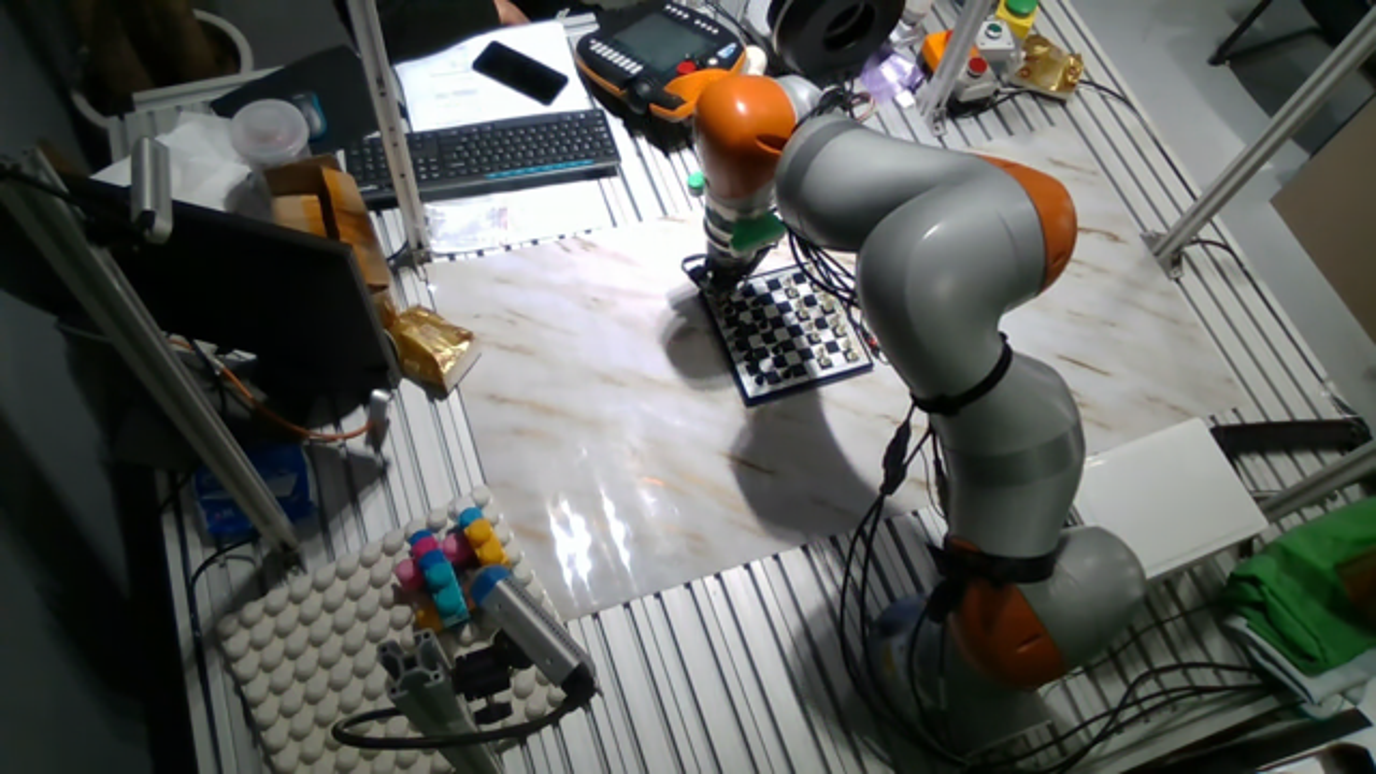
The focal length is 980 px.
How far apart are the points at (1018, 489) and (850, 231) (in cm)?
30.5
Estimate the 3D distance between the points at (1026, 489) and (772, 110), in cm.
51.9
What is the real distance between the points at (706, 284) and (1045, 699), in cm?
74.3
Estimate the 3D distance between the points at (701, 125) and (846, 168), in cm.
24.5
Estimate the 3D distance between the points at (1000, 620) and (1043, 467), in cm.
15.6
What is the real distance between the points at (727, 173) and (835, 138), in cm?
20.5
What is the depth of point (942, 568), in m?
0.991
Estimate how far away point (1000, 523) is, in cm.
92.8
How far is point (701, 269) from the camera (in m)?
1.428
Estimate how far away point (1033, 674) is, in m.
0.948
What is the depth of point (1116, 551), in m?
1.010
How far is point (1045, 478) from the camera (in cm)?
91.1
